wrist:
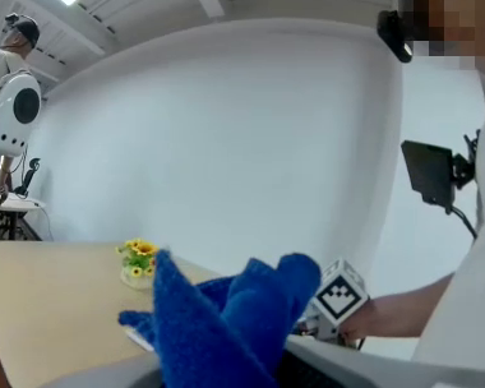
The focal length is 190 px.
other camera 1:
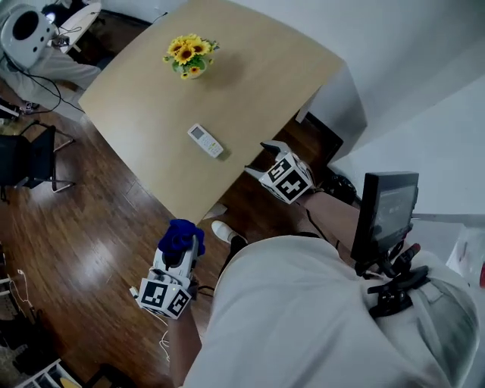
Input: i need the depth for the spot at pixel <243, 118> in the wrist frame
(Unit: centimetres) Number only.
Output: 119.5
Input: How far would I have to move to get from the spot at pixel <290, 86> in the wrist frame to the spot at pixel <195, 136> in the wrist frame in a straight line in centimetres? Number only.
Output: 66.3
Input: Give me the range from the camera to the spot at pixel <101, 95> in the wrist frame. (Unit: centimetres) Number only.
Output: 184.9
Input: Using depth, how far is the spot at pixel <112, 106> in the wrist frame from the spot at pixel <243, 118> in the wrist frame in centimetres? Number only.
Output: 143.8
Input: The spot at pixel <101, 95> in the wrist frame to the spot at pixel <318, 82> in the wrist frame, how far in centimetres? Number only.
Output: 217.7
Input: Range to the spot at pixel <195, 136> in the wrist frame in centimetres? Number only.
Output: 127.8
